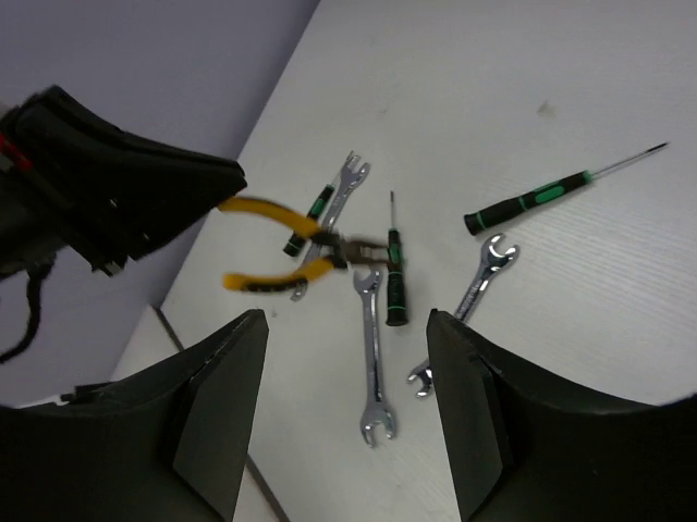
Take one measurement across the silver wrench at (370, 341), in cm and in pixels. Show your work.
Real size ≈ 13.8 cm
Edge pixels: (364, 278), (378, 424)
Apparent size = sqrt((378 - 364)^2 + (424 - 278)^2) = 147 px
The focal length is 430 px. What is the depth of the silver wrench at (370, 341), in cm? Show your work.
Depth = focal length * real size / apparent size = 430 * 13.8 / 147 = 40.4 cm
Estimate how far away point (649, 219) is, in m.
0.283
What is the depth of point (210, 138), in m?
0.712
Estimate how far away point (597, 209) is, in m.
0.307
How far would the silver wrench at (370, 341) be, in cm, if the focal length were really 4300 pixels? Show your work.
Depth = focal length * real size / apparent size = 4300 * 13.8 / 147 = 403.7 cm
